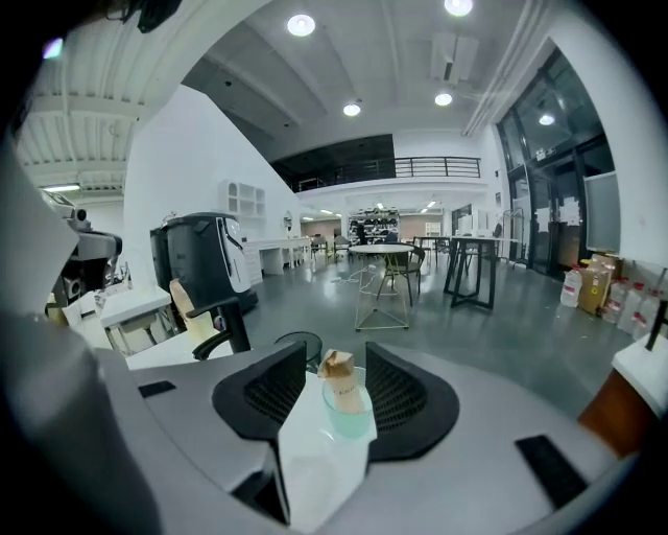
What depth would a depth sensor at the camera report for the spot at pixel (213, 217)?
That's 1.18 meters.
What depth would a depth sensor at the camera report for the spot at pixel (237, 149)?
That's 2.47 meters.
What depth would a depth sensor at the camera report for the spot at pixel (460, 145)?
That's 3.99 meters.
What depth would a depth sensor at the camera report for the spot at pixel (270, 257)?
That's 3.25 meters.
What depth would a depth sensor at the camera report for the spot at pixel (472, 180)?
That's 4.00 meters.
